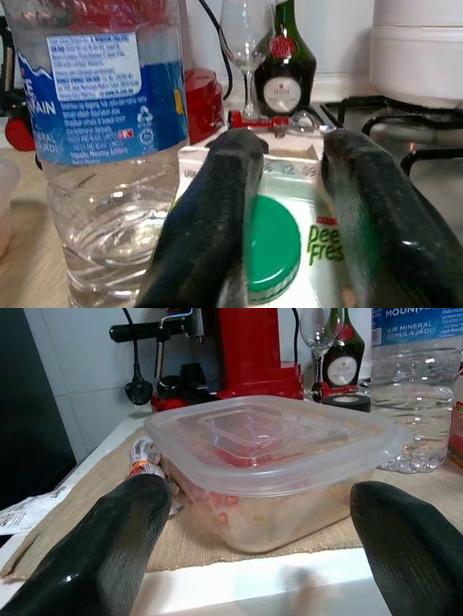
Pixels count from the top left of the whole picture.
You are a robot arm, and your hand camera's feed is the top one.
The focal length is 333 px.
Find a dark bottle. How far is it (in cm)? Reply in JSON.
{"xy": [284, 56], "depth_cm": 47.3}
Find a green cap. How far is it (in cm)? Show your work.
Location: (272, 253)
Endpoints: (274, 299), (277, 201)
Apparent span = sqrt((277 - 274)^2 + (299 - 201)^2) = 98 px
Real span ≈ 2.8 cm
Depth = focal length * real span / apparent span = 333 * 2.8 / 98 = 9.5 cm
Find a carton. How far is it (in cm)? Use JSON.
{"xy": [321, 241], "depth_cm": 9.9}
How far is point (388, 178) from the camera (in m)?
0.067
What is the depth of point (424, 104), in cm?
38.8
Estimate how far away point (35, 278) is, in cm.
19.6
